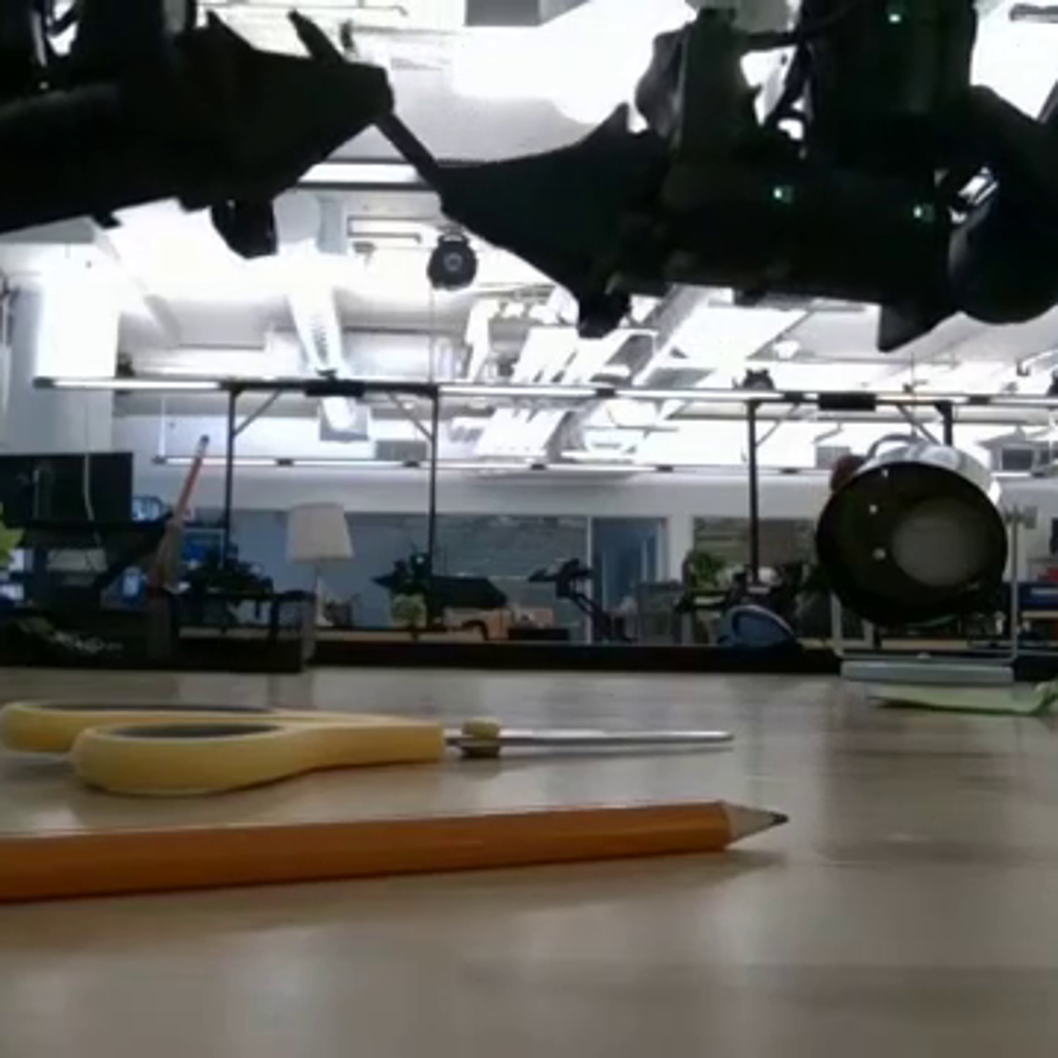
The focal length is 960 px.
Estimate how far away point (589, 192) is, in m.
0.41
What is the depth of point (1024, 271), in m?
0.39
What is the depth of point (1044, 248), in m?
0.38
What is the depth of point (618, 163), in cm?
38.4
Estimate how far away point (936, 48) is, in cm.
40.4
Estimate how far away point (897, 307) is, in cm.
41.9
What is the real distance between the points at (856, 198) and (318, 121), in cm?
22.8
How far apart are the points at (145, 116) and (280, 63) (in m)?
0.08
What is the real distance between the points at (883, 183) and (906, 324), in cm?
6.0
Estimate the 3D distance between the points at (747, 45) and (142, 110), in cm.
22.0
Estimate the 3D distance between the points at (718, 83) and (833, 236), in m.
0.10
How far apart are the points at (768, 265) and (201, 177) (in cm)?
26.0
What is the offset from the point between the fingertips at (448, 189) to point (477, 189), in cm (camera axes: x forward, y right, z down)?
-1.0, 1.2, 0.4
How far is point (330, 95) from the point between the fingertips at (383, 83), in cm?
2.8
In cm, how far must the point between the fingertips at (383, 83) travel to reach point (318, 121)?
3.6
